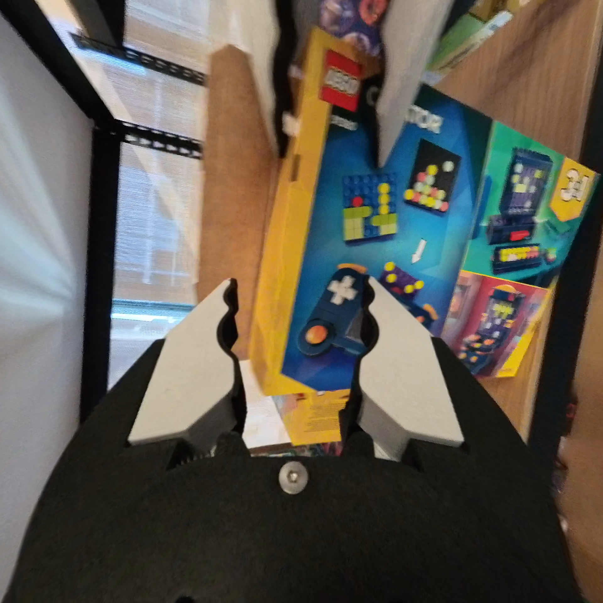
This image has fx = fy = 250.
**Which is more close to camera, the spot at <494, 349> or the spot at <330, 266>?**
the spot at <330, 266>

**From where the camera stands, is the spot at <236, 383> or the spot at <347, 399> closer?**
the spot at <236, 383>

**Who's closer to the camera, the spot at <374, 479> or the spot at <527, 243>?**
the spot at <374, 479>

**What's the depth of the spot at <288, 99> in this frame?**
13.0cm

